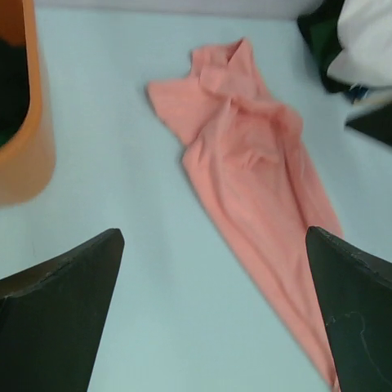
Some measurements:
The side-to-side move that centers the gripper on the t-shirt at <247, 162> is 5.3 cm right.
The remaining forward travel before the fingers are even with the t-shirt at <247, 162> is 28.9 cm.
